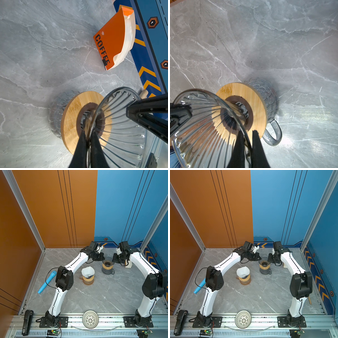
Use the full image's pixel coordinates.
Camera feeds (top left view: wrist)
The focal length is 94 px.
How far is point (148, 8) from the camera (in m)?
0.428
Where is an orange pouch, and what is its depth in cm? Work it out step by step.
Pixel: (111, 40)
Edge pixels: (104, 25), (131, 49)
Size in the image = √((131 - 104)² + (49 - 25)²) = 36 px
Actual size ≈ 10.9 cm
Distance from the camera = focal length · actual size / size in the image = 94 · 10.9 / 36 = 28.5 cm
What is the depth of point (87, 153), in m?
0.067
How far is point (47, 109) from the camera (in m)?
0.220
